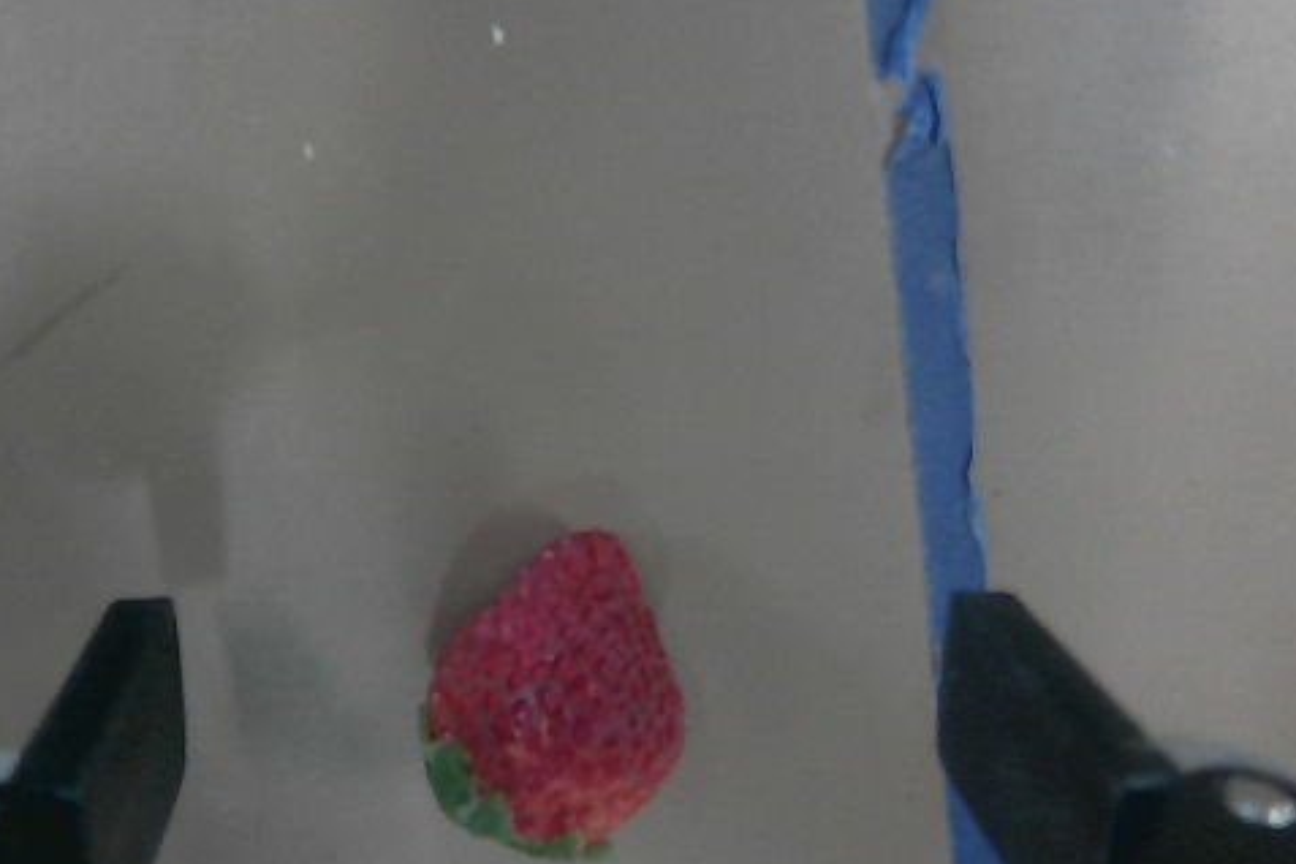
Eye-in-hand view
Q1. Edge to edge, how wide is the small red strawberry at (558,699)? Answer in inches. Use a full sentence.
A1. The breadth of the small red strawberry at (558,699) is about 1.4 inches.

